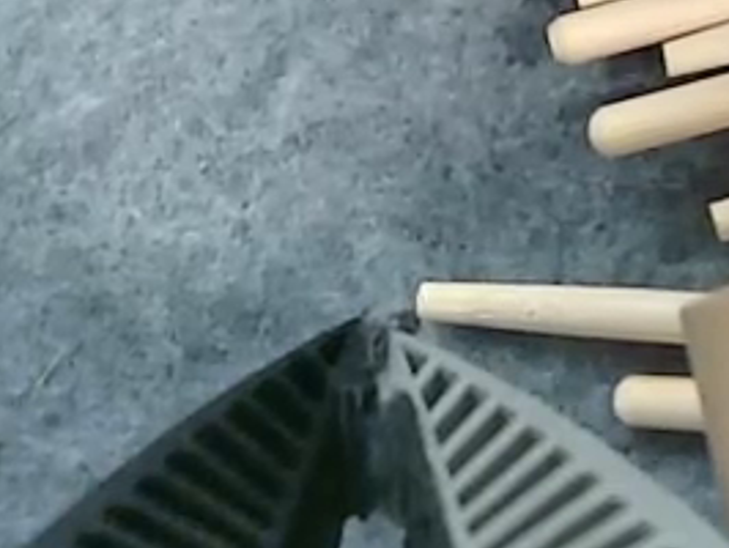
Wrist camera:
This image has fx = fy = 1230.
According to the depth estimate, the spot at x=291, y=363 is 12.5 cm from the camera.
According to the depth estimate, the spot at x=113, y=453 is 15.5 cm from the camera.
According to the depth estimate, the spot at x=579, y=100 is 14.0 cm from the camera.
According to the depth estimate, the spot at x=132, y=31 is 15.8 cm from the camera.
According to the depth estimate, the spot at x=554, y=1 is 14.2 cm from the camera.
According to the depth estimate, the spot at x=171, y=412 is 15.3 cm from the camera.
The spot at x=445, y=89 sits 14.5 cm from the camera.
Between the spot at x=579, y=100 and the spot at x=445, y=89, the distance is 1.6 cm.
